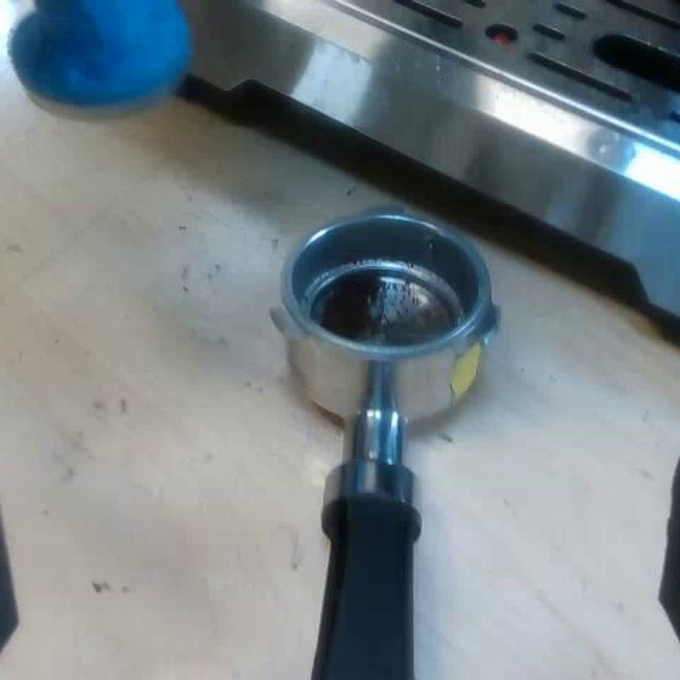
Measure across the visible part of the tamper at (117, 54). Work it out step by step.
Actual size ≈ 4.9 cm
Edge pixels: (9, 54), (190, 54)
Size in pixels = 190 − 9 = 181 px
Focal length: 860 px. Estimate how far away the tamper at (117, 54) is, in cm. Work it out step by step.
Depth = focal length × actual size / size in pixels = 860 × 4.9 / 181 = 23.3 cm
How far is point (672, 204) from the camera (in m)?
0.250
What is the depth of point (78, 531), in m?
0.234
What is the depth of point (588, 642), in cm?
22.1
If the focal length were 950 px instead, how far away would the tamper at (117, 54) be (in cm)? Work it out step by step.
Depth = focal length × actual size / size in pixels = 950 × 4.9 / 181 = 25.7 cm
